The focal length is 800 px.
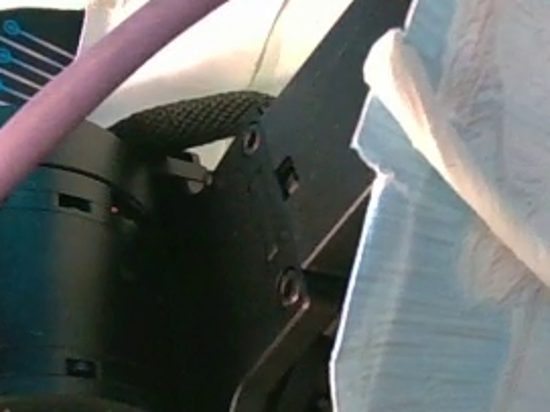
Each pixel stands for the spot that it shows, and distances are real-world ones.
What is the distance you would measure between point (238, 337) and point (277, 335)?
0.041 feet

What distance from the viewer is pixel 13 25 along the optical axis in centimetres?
95.0

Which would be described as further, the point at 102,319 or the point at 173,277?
the point at 173,277

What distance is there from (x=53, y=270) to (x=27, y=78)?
2.840 ft

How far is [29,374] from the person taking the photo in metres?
0.12

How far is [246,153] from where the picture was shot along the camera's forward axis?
0.507 ft

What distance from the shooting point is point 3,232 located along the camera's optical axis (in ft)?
0.45

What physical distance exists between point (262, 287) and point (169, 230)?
0.04m

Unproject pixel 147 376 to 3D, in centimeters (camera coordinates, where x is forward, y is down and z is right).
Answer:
(13.3, 2.8, -2.1)

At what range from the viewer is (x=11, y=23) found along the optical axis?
3.113 ft

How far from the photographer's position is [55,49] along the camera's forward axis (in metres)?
0.98

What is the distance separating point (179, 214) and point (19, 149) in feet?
0.21

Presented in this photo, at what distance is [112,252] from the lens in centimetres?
14.6

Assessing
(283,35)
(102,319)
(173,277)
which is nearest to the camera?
(102,319)

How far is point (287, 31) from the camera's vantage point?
0.24 m

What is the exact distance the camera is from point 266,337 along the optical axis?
13.5cm

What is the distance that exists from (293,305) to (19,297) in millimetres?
43

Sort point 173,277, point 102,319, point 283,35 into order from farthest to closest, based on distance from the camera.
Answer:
1. point 283,35
2. point 173,277
3. point 102,319

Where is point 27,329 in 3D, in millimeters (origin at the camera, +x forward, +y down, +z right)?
(125, 19, -38)

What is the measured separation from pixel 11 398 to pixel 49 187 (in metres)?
0.04

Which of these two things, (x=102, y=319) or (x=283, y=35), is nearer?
(x=102, y=319)

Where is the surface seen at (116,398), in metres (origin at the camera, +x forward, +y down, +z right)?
(0.123, 0.030, -0.024)
